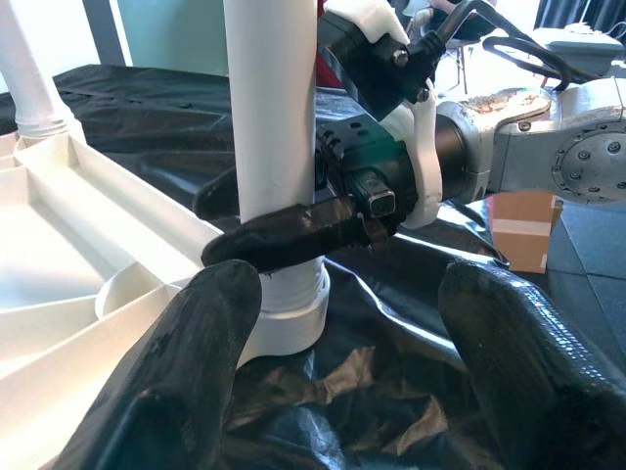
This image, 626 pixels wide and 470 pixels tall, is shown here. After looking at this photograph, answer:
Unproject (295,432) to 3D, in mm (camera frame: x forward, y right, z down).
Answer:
(183, -8, 91)

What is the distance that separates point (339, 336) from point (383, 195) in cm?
9.1

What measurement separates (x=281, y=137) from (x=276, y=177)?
1.9 centimetres

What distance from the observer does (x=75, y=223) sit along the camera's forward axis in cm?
30.9

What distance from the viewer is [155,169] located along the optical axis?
1.295 ft

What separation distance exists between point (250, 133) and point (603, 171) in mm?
178

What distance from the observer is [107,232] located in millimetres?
286

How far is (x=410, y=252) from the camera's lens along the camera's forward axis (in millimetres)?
290

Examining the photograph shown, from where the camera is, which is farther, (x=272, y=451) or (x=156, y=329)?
(x=272, y=451)

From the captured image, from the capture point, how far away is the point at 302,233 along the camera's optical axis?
18.0cm

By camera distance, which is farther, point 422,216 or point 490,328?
point 422,216

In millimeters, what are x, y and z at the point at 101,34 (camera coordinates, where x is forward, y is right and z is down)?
(828, -440, -411)

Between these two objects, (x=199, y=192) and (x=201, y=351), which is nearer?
(x=201, y=351)

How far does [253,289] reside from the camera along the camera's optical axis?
0.10m

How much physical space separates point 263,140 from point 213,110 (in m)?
0.40

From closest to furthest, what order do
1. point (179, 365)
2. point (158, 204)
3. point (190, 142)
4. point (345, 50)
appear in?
1. point (179, 365)
2. point (345, 50)
3. point (158, 204)
4. point (190, 142)

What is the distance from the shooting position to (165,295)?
211mm

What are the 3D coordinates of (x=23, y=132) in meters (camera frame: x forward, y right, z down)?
(0.390, -0.282, -0.098)

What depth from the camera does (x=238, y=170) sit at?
0.19 m

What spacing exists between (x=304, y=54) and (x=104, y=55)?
0.86 m

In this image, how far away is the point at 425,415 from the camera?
7.38 inches

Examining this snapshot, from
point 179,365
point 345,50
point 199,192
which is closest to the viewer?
point 179,365

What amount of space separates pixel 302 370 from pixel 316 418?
0.089ft
